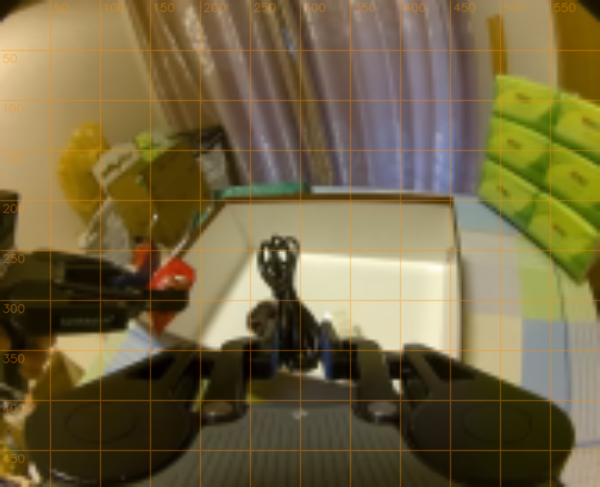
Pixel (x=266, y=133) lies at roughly 1.4 m from the camera.
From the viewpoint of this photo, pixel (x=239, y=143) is 1.5 m away.
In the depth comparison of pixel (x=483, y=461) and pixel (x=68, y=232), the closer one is pixel (x=483, y=461).
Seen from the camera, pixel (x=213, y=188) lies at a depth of 1.5 m.
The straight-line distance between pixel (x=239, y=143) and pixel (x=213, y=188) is 0.3 m.
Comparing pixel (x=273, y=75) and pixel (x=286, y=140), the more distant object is pixel (x=286, y=140).
